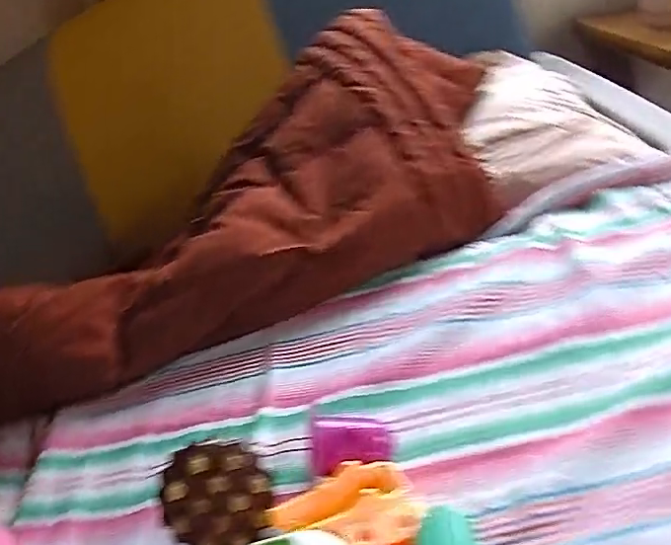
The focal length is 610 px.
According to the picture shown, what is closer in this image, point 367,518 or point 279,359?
point 367,518

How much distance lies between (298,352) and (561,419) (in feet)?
0.637

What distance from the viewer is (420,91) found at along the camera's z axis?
1.810ft

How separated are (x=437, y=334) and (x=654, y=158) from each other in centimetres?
28.0

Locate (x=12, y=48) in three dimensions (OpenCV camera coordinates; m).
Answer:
(-0.663, -0.495, 1.071)

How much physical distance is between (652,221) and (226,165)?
1.511ft

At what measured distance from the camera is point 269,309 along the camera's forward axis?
0.458 metres

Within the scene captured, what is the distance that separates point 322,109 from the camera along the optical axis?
55.7 cm

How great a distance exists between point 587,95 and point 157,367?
0.614 m

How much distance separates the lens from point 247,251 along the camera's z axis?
1.489 feet

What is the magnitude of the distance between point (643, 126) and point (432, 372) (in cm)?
43.1

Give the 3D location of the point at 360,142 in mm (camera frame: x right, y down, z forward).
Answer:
(20, -113, 515)

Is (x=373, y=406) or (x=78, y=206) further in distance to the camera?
(x=78, y=206)

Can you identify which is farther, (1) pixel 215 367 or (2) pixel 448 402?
(1) pixel 215 367

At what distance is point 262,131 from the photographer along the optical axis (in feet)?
2.120

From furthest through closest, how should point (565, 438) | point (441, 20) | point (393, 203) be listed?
point (441, 20) > point (393, 203) > point (565, 438)

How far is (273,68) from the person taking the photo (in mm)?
908

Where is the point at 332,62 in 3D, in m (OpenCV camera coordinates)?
(-0.008, -0.217, 0.599)

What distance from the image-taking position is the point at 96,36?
2.999ft

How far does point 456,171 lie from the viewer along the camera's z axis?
0.495 m

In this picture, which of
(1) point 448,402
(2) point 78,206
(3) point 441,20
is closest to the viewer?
(1) point 448,402

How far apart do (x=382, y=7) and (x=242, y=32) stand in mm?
214

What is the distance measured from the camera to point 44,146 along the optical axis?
0.956m
